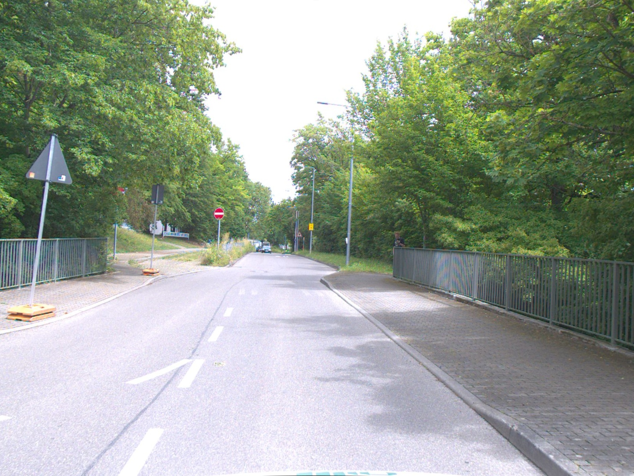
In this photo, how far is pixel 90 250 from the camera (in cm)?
1917

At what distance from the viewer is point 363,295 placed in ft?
56.2

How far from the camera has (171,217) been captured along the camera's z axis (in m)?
77.1

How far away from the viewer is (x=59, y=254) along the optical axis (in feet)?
55.0

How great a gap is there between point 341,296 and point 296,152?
45795 mm

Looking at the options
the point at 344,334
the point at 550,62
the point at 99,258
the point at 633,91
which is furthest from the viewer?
the point at 99,258

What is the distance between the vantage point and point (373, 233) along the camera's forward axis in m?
40.9

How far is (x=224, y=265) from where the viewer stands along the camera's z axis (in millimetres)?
31643

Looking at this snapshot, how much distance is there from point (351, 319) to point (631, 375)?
594cm

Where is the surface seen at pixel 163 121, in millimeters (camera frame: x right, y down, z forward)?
(-4328, -3130, 17947)

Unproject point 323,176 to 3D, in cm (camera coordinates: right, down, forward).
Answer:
(72, -602, 6531)

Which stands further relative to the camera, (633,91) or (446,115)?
(446,115)

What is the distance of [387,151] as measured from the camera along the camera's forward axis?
2138 cm

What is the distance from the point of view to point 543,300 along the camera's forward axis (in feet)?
37.1

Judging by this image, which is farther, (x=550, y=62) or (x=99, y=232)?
(x=99, y=232)

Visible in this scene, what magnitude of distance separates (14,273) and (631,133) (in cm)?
1262

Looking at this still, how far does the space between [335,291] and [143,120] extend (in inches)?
305

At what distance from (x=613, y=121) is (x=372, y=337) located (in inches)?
181

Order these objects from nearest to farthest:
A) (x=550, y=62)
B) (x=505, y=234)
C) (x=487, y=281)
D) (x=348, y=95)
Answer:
(x=550, y=62), (x=487, y=281), (x=505, y=234), (x=348, y=95)

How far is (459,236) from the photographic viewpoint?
18.3 metres

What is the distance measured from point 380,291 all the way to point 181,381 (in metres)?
12.1

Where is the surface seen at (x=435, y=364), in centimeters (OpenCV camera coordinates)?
(145, 147, 781)
